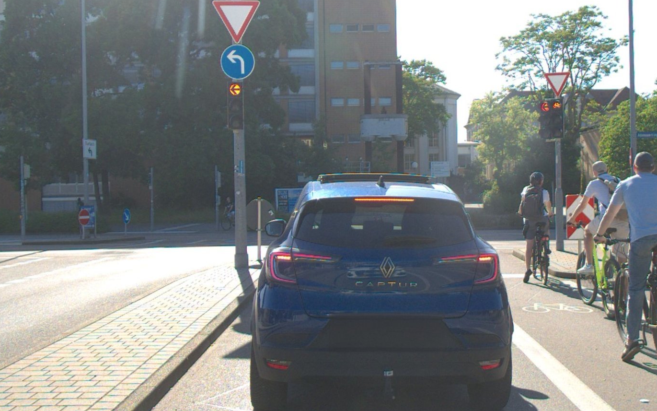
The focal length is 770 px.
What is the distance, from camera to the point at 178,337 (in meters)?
7.41

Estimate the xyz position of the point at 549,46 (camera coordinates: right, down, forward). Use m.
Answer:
(19.10, -13.05, 65.45)

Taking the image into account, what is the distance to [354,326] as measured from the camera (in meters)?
5.00

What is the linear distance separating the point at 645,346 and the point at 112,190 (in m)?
63.6

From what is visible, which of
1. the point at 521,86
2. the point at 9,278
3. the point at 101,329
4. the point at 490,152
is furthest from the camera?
the point at 490,152

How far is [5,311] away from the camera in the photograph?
1039 cm

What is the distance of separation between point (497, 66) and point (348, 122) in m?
17.8

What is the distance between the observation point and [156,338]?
7495 mm

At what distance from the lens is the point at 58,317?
9671mm

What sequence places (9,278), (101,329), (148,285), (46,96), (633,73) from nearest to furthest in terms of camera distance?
(101,329) → (148,285) → (9,278) → (633,73) → (46,96)

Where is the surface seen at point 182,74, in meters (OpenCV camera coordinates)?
(-9.37, -8.05, 50.18)

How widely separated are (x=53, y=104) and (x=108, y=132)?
432cm

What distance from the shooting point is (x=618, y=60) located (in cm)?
7184

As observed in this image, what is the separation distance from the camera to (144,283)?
42.9ft

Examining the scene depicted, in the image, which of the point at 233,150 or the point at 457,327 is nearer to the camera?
the point at 457,327

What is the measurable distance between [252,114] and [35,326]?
150 ft

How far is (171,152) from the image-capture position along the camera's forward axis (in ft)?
167

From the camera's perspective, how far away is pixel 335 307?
15.9 ft

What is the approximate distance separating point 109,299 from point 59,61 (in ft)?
141

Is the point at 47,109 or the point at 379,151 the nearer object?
the point at 47,109

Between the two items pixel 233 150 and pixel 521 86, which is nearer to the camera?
pixel 233 150

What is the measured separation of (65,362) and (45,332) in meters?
2.41

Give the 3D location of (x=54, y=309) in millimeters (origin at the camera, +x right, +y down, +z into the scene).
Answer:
(-3588, 1296, 10462)
